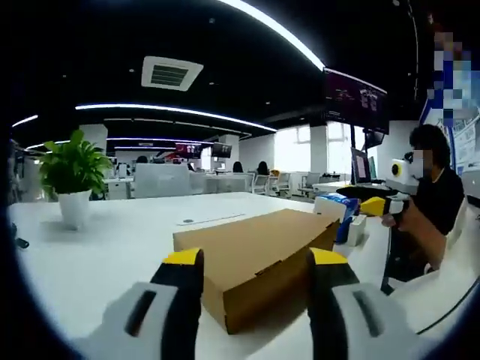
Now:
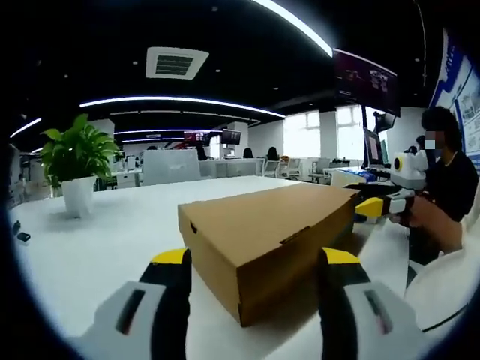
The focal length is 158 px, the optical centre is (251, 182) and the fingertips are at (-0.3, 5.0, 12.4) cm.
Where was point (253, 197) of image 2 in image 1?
[242, 224]
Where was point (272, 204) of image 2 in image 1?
[259, 231]
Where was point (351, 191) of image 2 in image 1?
[328, 220]
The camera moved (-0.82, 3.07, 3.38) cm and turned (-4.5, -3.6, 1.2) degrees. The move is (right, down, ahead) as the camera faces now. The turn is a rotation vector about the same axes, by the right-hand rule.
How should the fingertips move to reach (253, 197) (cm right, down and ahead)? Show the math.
Same point in image 1: (242, 224)
Lens distortion: too large to triangulate
Estimated depth ≈ 23.3 cm
Right of the camera = (x - centre x) × depth / focal length = (253 - 251) × 23.3 / 158 = 0.3 cm
Down from the camera = (y - centre y) × depth / focal length = (197 - 182) × 23.3 / 158 = 2.2 cm
From the fingertips = (right, down, depth) - fingertips = (0.3, 2.2, 23.3) - (-0.3, 5.0, 12.4) = (0.6, -2.8, 10.9) cm
Is that point where the fingertips would close? no
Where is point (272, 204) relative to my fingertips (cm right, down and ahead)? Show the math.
Same point in image 1: (259, 231)
Lens distortion: too large to triangulate
Estimated depth ≈ 20.5 cm
Right of the camera = (x - centre x) × depth / focal length = (272 - 251) × 20.5 / 158 = 2.7 cm
Down from the camera = (y - centre y) × depth / focal length = (204 - 182) × 20.5 / 158 = 2.9 cm
From the fingertips = (right, down, depth) - fingertips = (2.7, 2.9, 20.5) - (-0.3, 5.0, 12.4) = (3.0, -2.1, 8.1) cm
Is that point where the fingertips would close? no
